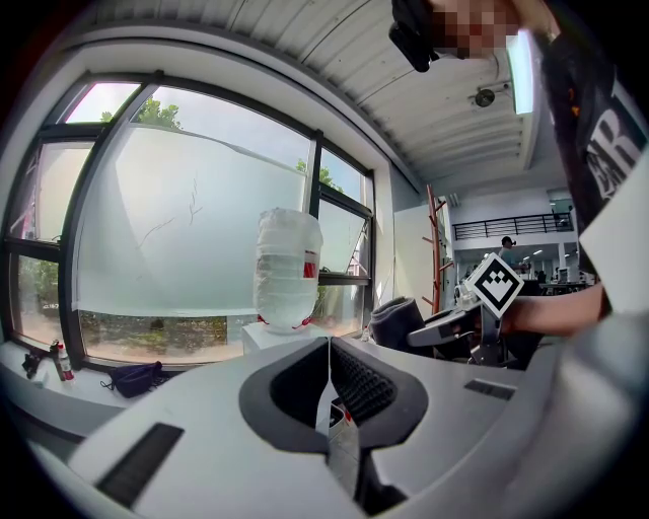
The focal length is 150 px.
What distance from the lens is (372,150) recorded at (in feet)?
5.167

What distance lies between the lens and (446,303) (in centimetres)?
167.7

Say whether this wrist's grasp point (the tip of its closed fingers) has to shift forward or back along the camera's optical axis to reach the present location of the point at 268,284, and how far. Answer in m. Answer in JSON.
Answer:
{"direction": "forward", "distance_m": 0.398}

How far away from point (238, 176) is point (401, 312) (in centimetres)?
127.3

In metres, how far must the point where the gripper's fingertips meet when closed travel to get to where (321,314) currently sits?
1.576

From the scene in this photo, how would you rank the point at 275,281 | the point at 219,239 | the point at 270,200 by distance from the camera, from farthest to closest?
the point at 270,200, the point at 219,239, the point at 275,281

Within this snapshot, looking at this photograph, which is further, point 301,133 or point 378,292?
point 378,292

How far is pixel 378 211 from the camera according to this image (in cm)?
181.3

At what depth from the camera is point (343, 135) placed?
4.582 ft

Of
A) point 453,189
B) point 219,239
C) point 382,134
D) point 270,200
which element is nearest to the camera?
point 219,239

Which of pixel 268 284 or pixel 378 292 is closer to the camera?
pixel 268 284

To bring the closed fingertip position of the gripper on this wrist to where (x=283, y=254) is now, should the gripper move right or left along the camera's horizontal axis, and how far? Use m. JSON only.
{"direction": "left", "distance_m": 0.156}

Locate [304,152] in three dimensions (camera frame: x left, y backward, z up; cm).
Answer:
(21.3, -133.3, 108.5)

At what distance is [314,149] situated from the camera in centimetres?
131.5

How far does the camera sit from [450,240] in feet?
17.029

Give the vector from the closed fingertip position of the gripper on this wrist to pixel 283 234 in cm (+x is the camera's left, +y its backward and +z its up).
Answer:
(15.9, -41.9, 14.8)

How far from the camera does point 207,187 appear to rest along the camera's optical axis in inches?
32.60

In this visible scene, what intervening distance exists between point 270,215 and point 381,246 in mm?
1482

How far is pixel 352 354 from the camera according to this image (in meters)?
0.082

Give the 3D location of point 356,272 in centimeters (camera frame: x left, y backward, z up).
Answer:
(-36.0, -180.5, -12.9)

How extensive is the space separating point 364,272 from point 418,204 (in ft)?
5.632

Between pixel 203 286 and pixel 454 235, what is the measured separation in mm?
8006

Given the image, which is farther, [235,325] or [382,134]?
[382,134]

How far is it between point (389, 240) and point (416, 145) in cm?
144.6

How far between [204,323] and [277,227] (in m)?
0.908

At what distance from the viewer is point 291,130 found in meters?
1.231

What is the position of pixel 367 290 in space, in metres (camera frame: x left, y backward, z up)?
(-0.500, -1.805, -0.352)
